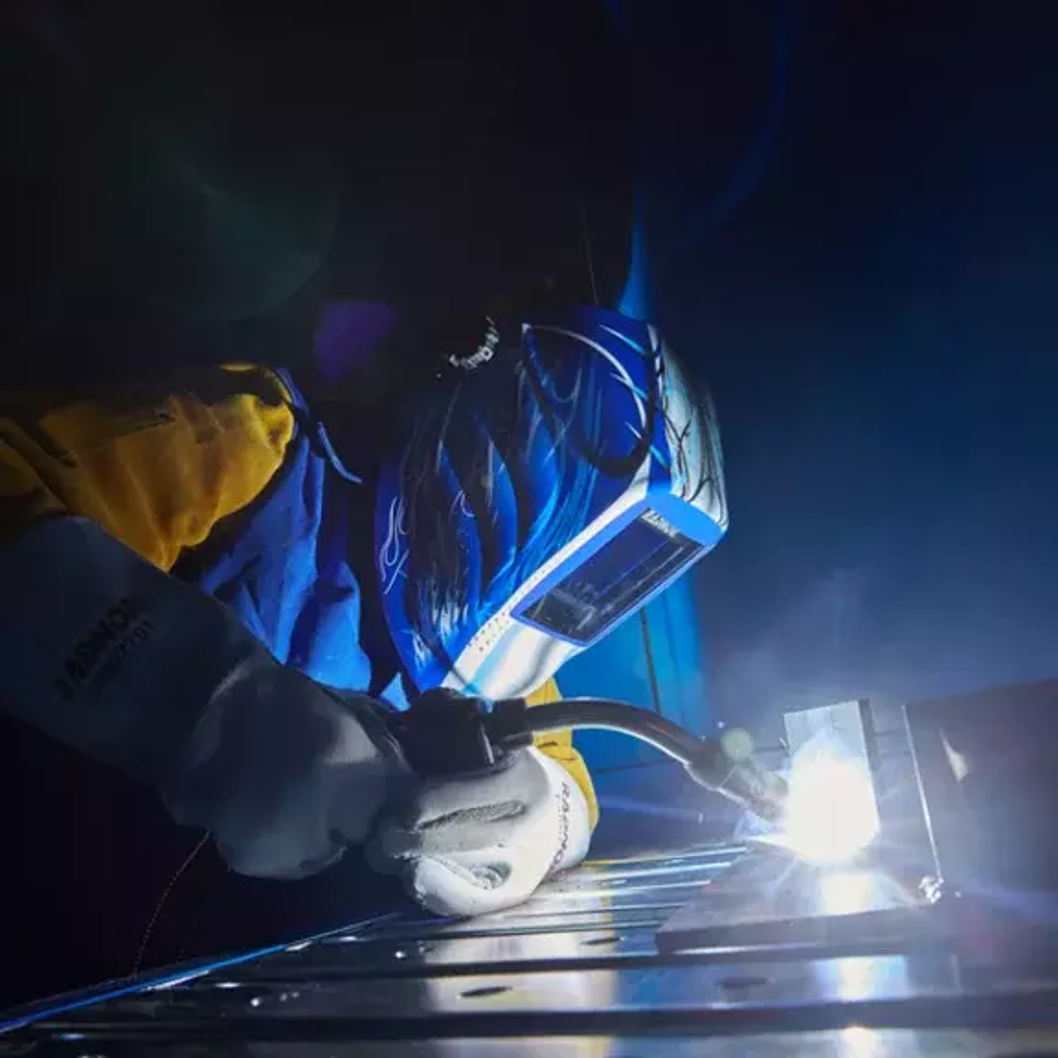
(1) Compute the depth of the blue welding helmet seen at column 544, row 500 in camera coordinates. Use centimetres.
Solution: 93 cm
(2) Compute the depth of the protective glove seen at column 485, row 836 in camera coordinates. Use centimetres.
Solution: 69 cm
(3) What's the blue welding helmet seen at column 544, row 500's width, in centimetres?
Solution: 24 cm
